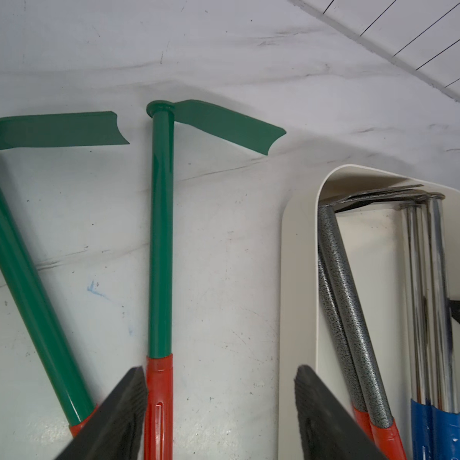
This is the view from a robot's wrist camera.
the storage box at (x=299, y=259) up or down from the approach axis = down
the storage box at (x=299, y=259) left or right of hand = right
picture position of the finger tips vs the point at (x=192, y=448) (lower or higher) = higher
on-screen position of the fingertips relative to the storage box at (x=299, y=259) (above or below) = below
